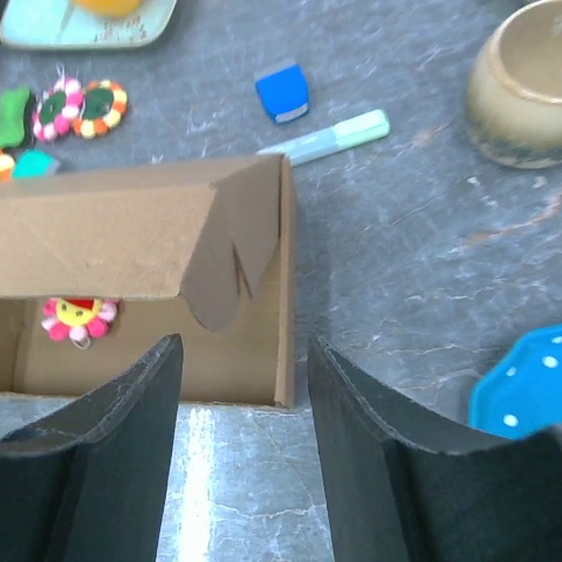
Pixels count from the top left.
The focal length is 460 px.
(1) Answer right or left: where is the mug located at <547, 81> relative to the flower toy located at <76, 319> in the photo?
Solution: right
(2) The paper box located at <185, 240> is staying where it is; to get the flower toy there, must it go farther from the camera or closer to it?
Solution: closer
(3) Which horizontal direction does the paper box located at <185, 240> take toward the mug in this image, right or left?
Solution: right
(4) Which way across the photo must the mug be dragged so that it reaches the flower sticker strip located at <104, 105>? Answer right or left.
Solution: left
